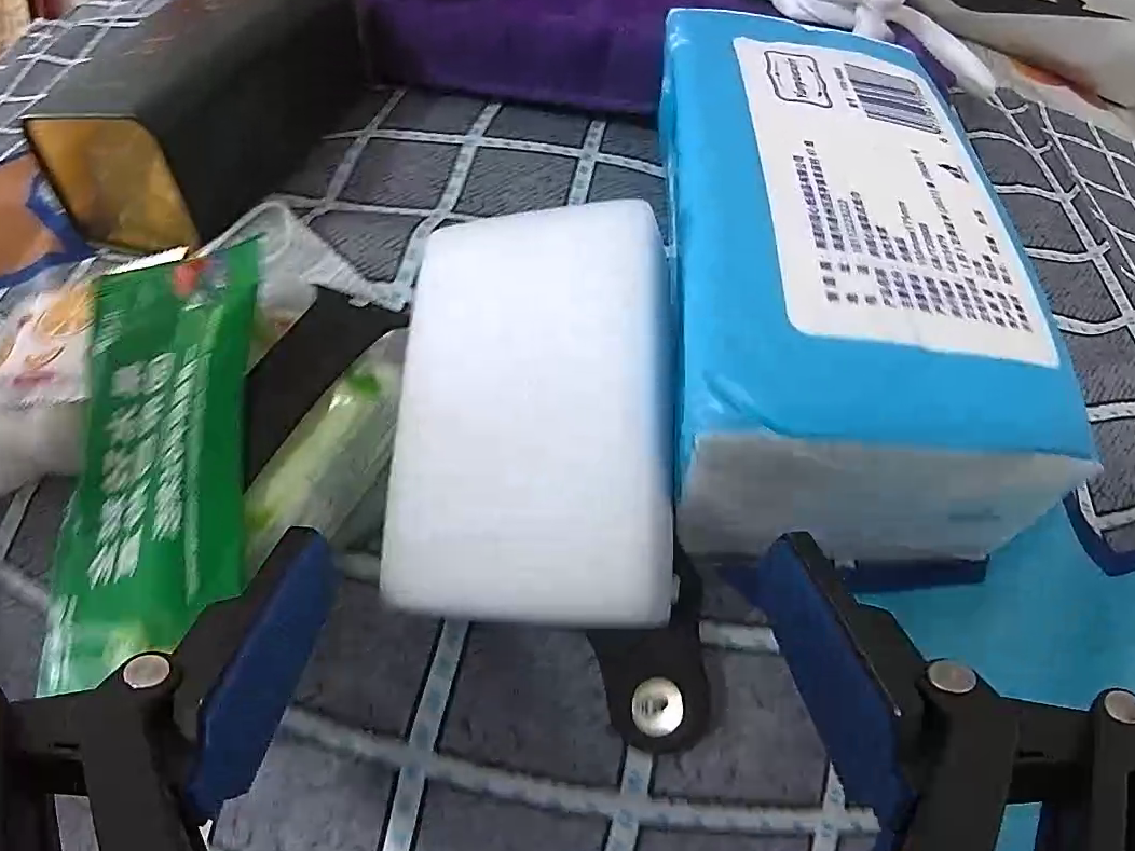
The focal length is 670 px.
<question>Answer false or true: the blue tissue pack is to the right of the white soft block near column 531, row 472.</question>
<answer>true</answer>
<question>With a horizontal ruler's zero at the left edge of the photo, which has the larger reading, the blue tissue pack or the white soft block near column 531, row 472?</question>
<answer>the blue tissue pack</answer>
